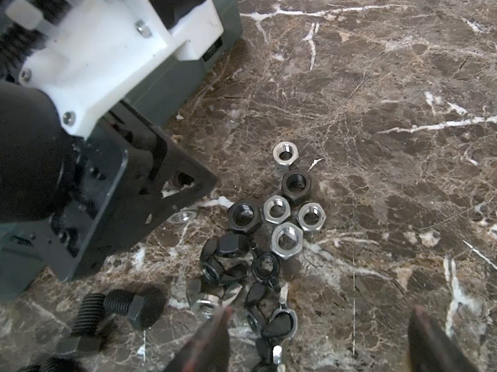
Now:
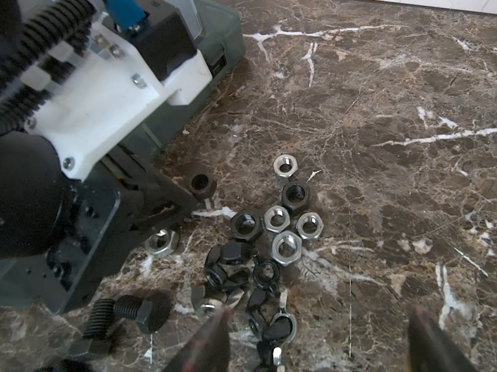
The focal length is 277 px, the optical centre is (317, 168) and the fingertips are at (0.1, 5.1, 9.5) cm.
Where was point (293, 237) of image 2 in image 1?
[294, 228]
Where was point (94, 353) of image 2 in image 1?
[83, 351]
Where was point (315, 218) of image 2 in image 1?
[317, 208]
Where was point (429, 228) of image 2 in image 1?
[437, 220]
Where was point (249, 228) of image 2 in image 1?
[247, 219]
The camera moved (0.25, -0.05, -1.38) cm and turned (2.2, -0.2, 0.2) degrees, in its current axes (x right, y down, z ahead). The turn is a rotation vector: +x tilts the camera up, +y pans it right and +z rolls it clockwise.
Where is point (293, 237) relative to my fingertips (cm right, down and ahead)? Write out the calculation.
Match in image 1: (294, 228)
Lens distortion: small
With the camera's turn undone = (294, 228) rotated by (-2.2, 0.2, -0.2) degrees = (295, 239)
Parallax in x = 295 - 293 = 2 px, too small to triangulate
Depth ~ 22.1 cm
Right of the camera ~ -1.9 cm
Down from the camera ~ 5.1 cm
From the fingertips = (right, down, depth) - fingertips = (-1.9, 5.1, 22.1) - (0.1, 5.1, 9.5) = (-2.0, 0.0, 12.6) cm
Between the fingers? no
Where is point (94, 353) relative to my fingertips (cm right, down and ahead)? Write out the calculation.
Match in image 1: (83, 351)
Lens distortion: small, but non-square pixels can throw off triangulation
Depth ~ 17.8 cm
Right of the camera ~ -14.4 cm
Down from the camera ~ 11.1 cm
From the fingertips = (right, down, depth) - fingertips = (-14.4, 11.1, 17.8) - (0.1, 5.1, 9.5) = (-14.5, 6.0, 8.3) cm
Between the fingers? no
